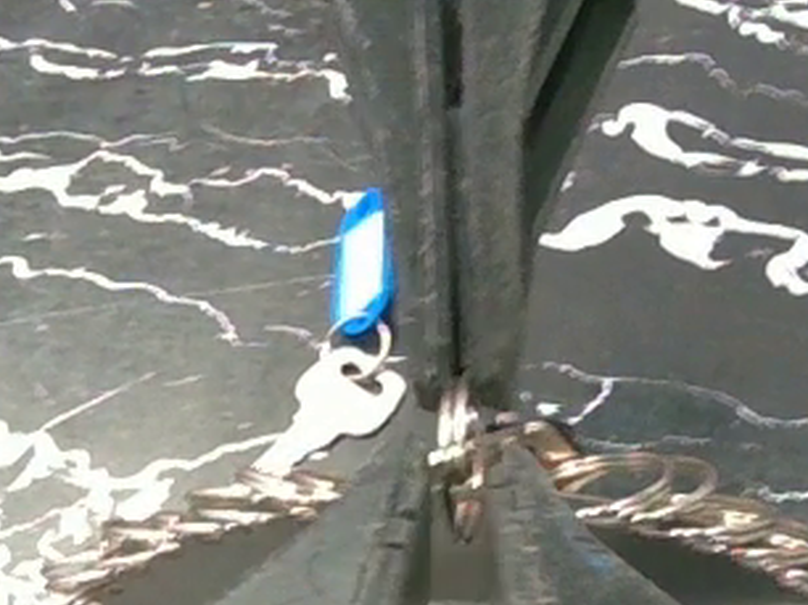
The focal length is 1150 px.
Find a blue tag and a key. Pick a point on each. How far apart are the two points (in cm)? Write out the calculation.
Blue tag: at (365, 294), depth ≈ 30.4 cm
Key: at (349, 392), depth ≈ 29.1 cm
Gap in the image plane ≈ 2.5 cm
Depth gap = 30.4 - 29.1 = 1.3 cm
Straight-line distance = √(gap in the image plane² + depth gap²) = √(2.5² + 1.3²) = 2.8 cm
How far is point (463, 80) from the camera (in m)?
0.14
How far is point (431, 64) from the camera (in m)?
0.14
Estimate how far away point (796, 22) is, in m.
0.38
